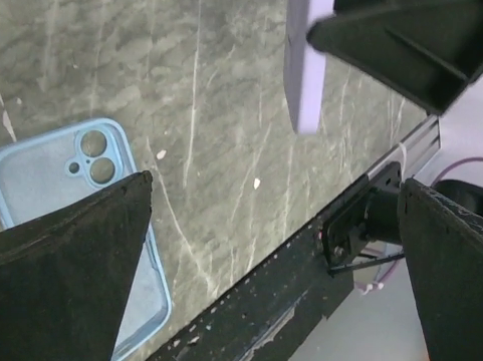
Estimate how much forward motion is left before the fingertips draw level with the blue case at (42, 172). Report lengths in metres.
0.050 m along the approach axis.

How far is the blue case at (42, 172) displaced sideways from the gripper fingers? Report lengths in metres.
It comes to 0.131 m to the left.

